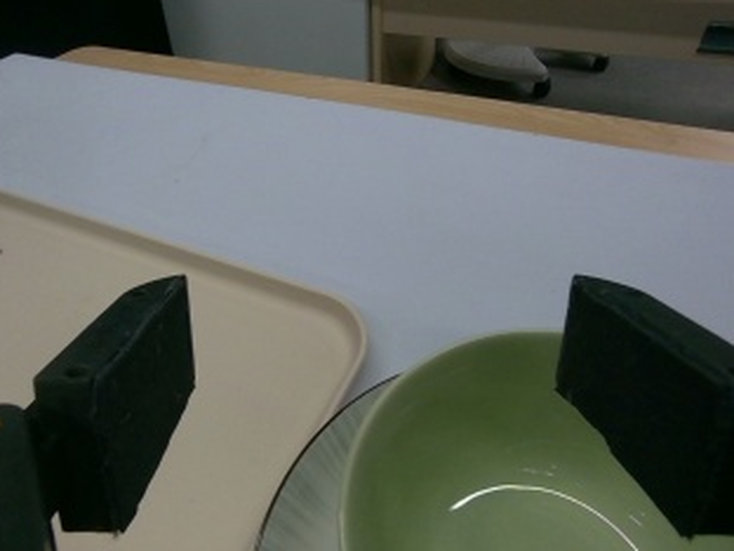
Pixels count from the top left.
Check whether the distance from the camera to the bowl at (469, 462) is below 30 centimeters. Yep
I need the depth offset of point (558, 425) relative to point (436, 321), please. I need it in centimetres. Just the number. -8.2
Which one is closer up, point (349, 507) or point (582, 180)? point (349, 507)
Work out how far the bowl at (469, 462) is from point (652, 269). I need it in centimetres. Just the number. 17.4
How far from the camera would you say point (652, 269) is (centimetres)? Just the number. 28.8
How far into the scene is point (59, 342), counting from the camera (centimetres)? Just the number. 25.0
